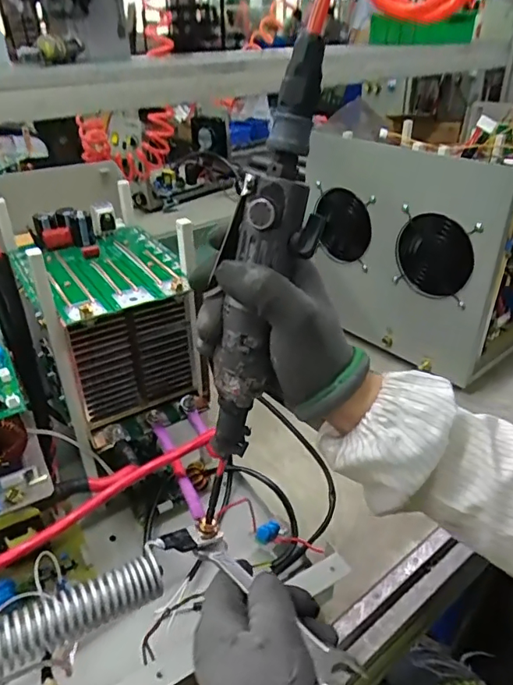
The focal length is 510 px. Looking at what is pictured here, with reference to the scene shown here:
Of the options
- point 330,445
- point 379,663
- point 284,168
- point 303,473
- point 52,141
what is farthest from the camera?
point 52,141

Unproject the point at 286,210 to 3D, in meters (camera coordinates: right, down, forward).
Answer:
(0.018, -0.079, 0.303)

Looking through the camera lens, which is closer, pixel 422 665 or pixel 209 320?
pixel 209 320

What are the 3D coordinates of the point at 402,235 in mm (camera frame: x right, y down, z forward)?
(203, -149, 704)

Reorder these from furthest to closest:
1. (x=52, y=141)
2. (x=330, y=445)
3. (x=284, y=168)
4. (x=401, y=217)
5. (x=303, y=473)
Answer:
(x=52, y=141), (x=401, y=217), (x=303, y=473), (x=330, y=445), (x=284, y=168)

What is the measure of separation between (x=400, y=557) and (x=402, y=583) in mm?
25

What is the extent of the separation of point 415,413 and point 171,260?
28.6 cm

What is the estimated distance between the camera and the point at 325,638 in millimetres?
322

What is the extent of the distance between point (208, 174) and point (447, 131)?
729mm

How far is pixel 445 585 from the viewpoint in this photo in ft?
1.57

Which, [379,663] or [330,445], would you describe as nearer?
[330,445]

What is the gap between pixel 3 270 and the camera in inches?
15.23

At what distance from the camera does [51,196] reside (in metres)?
0.57

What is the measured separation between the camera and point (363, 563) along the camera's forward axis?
1.612 ft

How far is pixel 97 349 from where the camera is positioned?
0.45m

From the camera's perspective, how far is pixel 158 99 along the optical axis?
1053mm

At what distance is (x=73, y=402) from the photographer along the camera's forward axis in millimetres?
458

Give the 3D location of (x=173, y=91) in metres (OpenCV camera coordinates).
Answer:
(-0.166, -0.502, 1.014)

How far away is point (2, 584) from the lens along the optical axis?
42.6cm

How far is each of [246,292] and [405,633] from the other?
360mm

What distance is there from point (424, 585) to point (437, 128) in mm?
1390

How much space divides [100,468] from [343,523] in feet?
0.83

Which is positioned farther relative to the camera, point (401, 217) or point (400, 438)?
point (401, 217)
